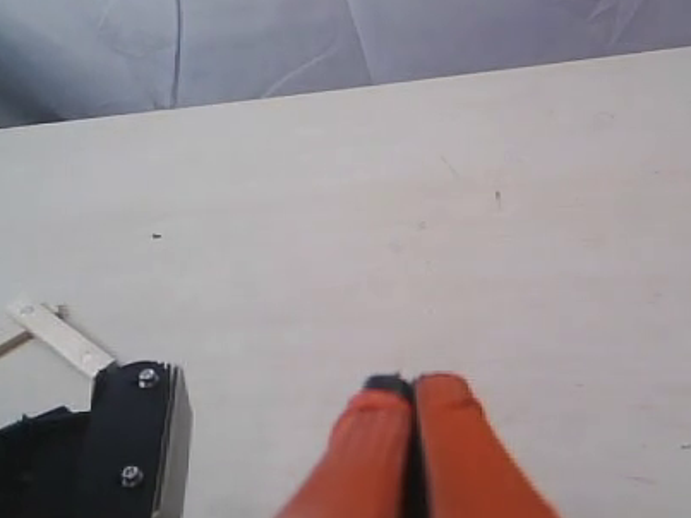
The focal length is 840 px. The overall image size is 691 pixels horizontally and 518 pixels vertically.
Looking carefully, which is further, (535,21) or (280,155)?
(535,21)

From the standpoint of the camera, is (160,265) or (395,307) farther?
(160,265)

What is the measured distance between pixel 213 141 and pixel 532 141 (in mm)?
289

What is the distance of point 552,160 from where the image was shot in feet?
2.011

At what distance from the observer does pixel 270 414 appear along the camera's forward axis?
50.2 cm

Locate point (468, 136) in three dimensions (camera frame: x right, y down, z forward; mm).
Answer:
(99, -98, 667)

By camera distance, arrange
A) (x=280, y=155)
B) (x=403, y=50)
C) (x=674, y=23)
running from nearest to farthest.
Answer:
(x=280, y=155), (x=674, y=23), (x=403, y=50)

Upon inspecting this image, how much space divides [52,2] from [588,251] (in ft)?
2.115

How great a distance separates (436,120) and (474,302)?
22.4cm

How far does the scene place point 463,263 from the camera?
1.816ft

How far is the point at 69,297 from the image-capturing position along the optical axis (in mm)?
639

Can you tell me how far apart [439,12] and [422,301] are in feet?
1.247

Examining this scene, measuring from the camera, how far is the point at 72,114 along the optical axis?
3.309 ft

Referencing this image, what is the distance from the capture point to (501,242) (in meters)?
0.559

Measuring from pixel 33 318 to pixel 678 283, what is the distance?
432 mm

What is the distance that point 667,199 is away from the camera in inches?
21.58

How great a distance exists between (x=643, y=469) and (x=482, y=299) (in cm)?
15.1

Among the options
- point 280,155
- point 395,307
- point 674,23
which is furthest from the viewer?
point 674,23

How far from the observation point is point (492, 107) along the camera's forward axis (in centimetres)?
69.1

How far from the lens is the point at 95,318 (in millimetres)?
611

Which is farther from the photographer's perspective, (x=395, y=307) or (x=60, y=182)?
(x=60, y=182)

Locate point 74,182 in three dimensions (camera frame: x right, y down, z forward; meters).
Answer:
(-0.237, -0.068, 0.769)

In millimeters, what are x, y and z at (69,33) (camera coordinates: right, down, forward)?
(-292, -241, 923)
